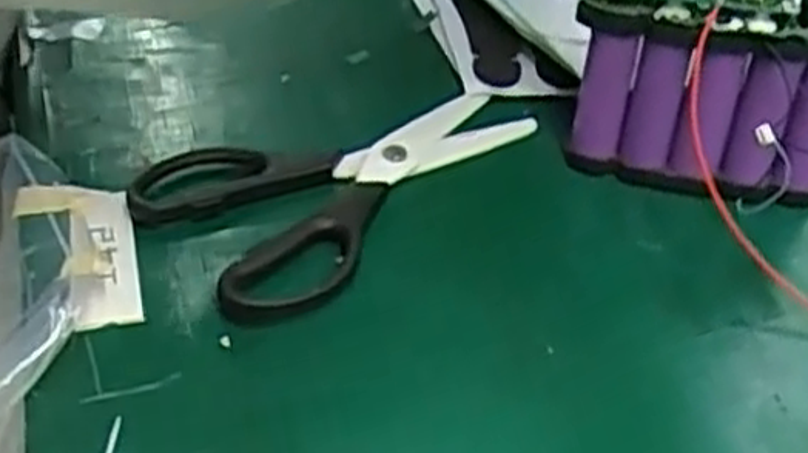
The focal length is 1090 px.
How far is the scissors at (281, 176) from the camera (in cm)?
48.3
